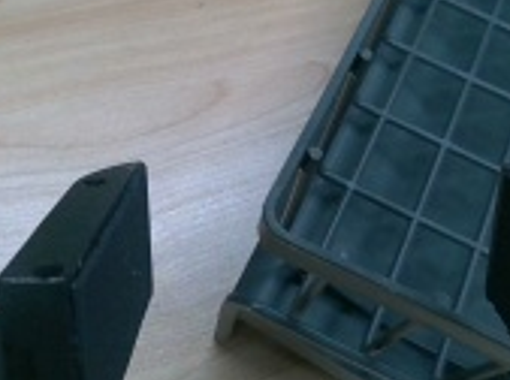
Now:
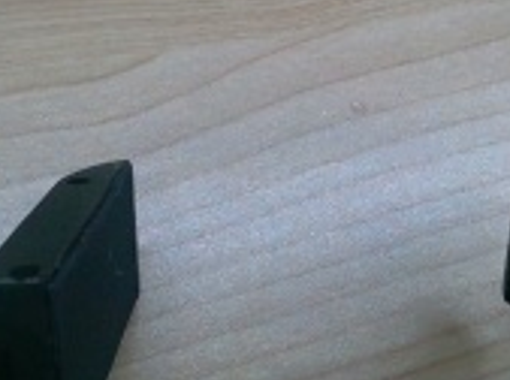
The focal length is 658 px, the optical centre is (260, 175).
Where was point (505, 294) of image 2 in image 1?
on the gripper
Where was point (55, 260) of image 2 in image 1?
on the gripper
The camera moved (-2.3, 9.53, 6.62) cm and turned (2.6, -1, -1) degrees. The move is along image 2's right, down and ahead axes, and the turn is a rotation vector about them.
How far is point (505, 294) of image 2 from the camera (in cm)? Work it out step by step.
In image 1: it moves with the camera, so can't triangulate
Estimated depth ~ 11.5 cm
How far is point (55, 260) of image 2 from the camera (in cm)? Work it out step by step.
In image 1: it moves with the camera, so can't triangulate
Estimated depth ~ 6.9 cm
